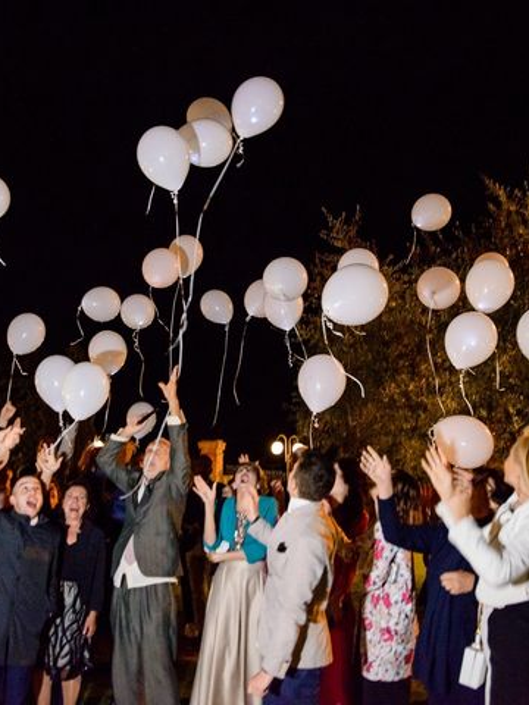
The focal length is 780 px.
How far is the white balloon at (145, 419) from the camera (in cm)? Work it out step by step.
Opposite edges: (138, 401), (138, 440)
Physical size ~ 35.1 cm
Size in the image = 440 - 401 = 39 px
Depth = focal length * physical size / size in the image = 780 * 35.1 / 39 = 702.0 cm
